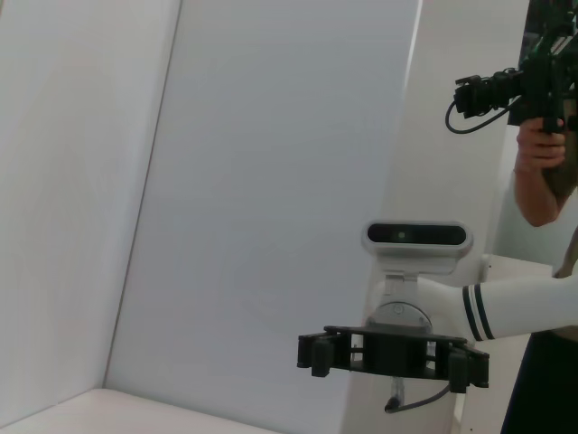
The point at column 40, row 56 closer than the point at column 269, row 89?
yes
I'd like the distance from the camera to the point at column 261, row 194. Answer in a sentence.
The point at column 261, row 194 has a depth from the camera of 86.2 centimetres.
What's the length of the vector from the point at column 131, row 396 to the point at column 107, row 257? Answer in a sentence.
Measured point to point, the point at column 131, row 396 and the point at column 107, row 257 are 22.0 centimetres apart.
